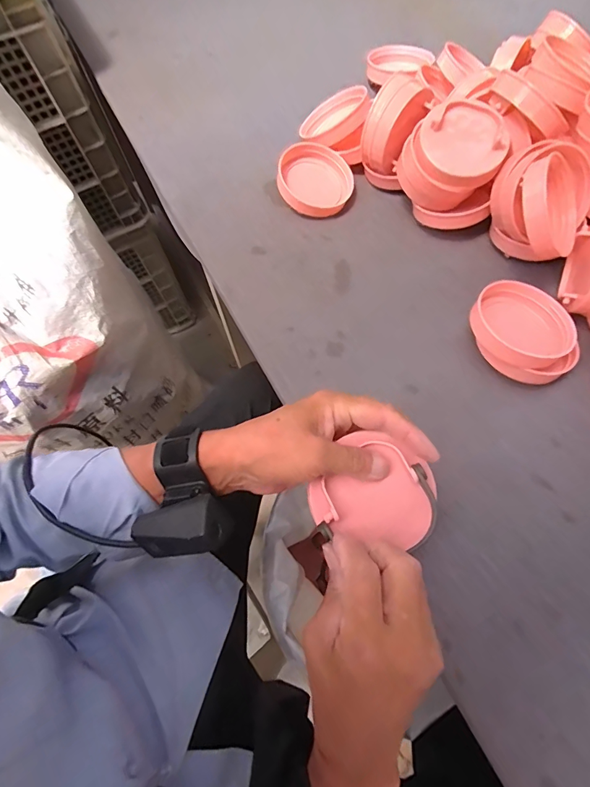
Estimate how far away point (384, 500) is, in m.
0.284
